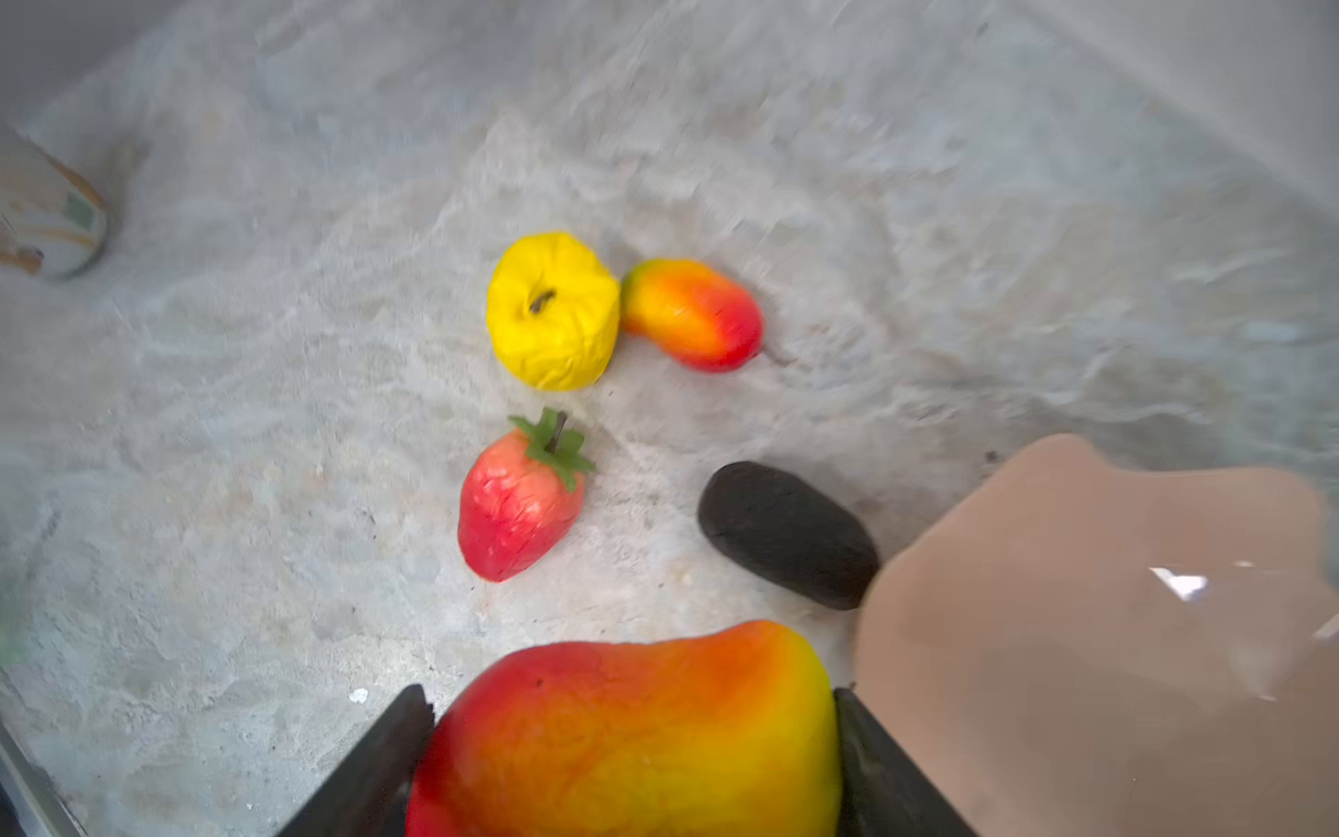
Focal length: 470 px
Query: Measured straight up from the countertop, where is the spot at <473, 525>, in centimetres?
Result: 3.0cm
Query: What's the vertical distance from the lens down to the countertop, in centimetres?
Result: 25.7cm
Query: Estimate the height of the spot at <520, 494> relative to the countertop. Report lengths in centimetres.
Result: 4.3cm
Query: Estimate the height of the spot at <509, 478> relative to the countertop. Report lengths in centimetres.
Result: 4.4cm
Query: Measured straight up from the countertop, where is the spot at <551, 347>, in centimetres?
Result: 5.0cm
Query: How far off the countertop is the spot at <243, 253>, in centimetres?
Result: 0.0cm
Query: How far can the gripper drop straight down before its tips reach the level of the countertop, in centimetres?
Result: 15.5cm
